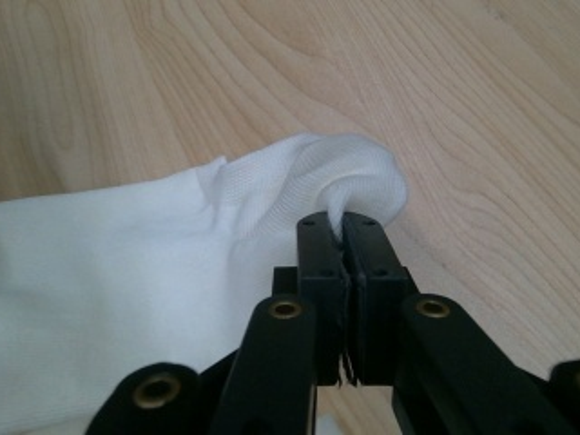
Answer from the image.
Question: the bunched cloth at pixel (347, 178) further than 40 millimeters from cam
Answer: yep

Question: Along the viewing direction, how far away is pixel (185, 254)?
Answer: 155 millimeters

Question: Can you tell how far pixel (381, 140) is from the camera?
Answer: 181 millimeters

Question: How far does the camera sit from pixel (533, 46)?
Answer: 200 millimeters

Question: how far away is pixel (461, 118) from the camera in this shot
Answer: 185 millimeters

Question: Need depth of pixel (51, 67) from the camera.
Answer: 203 millimeters

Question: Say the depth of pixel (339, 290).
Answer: 76 millimeters

